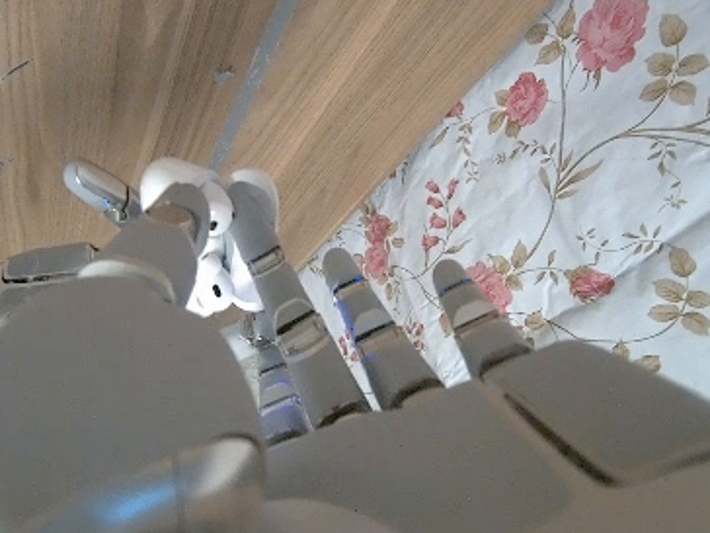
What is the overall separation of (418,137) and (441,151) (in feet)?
0.12

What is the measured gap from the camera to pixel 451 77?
20.76 inches

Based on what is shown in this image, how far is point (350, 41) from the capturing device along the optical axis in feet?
1.41

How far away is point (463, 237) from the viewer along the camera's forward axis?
589mm

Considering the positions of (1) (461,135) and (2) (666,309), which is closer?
(2) (666,309)

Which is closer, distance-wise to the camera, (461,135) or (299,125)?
(299,125)

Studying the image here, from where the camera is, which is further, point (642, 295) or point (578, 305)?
point (578, 305)

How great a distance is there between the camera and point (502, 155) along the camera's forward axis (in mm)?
548

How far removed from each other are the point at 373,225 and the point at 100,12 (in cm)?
46.6

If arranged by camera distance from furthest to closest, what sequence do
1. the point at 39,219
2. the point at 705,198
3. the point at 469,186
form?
the point at 469,186
the point at 39,219
the point at 705,198

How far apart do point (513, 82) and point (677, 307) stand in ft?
0.87

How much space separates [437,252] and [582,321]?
19.2 centimetres

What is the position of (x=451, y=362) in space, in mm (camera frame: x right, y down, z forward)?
(126, 121, 607)

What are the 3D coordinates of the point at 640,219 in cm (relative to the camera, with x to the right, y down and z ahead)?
(25.5, -3.6, 44.7)

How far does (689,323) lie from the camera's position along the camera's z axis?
420 mm

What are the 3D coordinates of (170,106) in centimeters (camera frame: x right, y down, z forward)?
(-17.9, -14.1, 40.8)

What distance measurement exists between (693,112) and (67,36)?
50.5cm

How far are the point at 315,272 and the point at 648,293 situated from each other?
0.51m

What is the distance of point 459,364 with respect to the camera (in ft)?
1.96

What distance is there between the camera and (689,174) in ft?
1.38

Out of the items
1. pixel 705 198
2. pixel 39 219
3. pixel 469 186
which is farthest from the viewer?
pixel 469 186

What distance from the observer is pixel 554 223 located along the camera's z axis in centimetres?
50.4

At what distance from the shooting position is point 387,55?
0.46m
